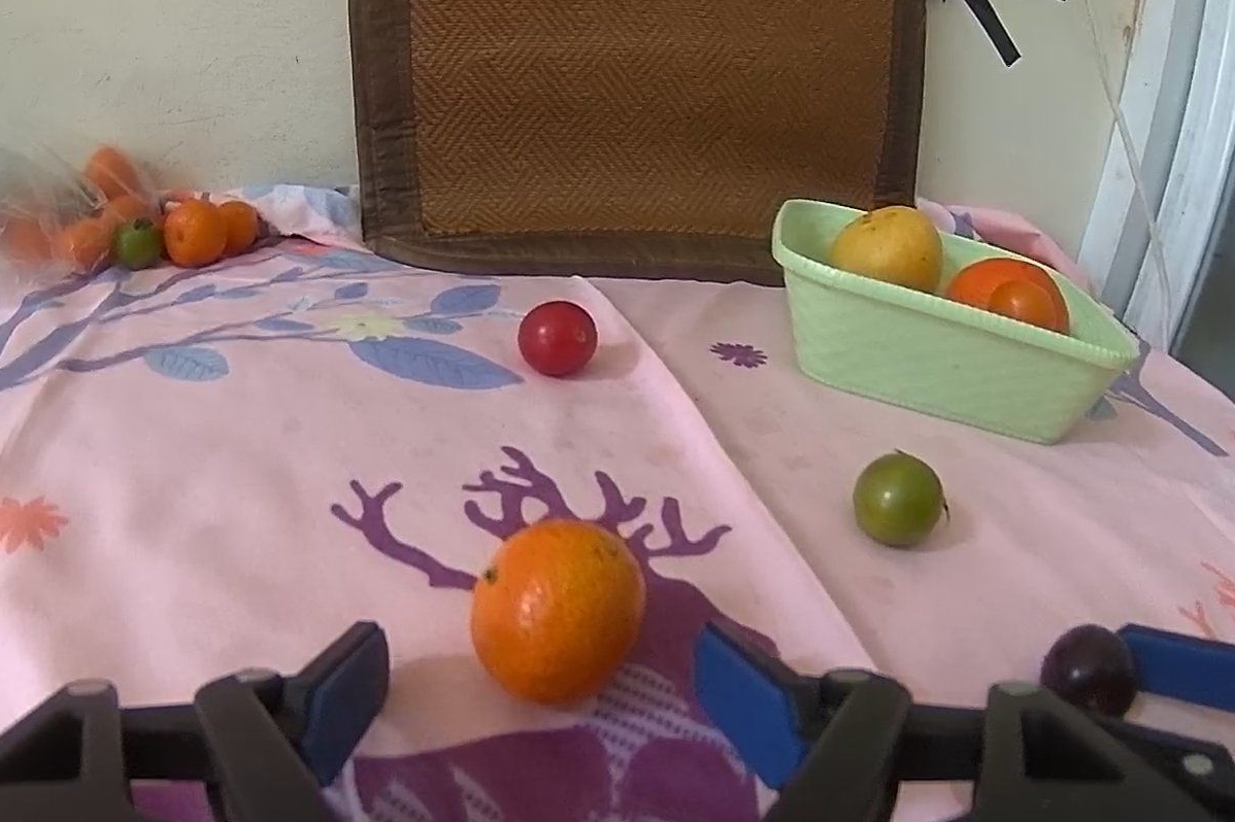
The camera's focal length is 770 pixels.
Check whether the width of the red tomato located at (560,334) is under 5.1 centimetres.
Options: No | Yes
Yes
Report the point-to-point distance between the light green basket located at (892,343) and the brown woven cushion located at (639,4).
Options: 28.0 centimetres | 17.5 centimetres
28.0 centimetres
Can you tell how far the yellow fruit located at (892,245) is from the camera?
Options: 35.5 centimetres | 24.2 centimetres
35.5 centimetres
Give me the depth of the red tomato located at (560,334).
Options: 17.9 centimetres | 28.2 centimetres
28.2 centimetres
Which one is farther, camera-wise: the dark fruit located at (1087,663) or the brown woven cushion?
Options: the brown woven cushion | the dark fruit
the brown woven cushion
